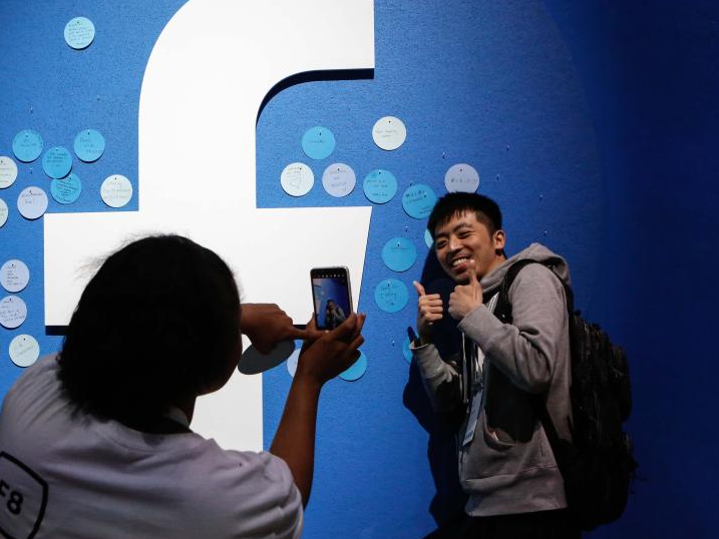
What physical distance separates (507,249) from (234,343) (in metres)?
1.24

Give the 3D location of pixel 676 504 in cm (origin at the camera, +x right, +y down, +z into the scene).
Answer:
(92, 68, 193)

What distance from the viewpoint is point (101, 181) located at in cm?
201

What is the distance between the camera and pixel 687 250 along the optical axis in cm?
197

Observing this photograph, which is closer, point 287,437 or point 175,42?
point 287,437

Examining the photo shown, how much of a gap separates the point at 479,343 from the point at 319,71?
0.98 m

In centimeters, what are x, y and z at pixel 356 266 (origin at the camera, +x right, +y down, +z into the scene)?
(-1, -1, 191)

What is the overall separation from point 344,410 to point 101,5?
57.7 inches

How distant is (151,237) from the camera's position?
0.84m

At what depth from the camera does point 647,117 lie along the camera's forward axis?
1.98m

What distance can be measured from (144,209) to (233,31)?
60cm

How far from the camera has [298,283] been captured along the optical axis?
75.5 inches

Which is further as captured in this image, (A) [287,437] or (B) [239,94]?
(B) [239,94]

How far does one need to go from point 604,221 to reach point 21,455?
5.45ft

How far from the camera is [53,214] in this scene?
1992mm

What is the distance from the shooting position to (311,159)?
6.47 feet

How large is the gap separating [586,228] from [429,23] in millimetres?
756

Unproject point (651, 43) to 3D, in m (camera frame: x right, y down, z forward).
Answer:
(0.86, -0.66, 1.99)

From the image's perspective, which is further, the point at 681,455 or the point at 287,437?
the point at 681,455

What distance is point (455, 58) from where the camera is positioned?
1.96 m

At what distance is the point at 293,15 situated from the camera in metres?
1.96
